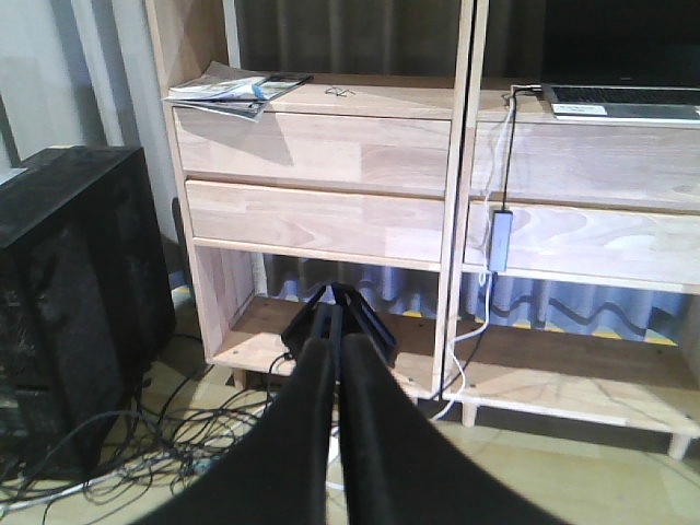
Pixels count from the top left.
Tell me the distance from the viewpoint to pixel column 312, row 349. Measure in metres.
around 0.11 meters
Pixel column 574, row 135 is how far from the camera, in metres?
around 0.93 meters
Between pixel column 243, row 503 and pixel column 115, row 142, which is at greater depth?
pixel column 115, row 142
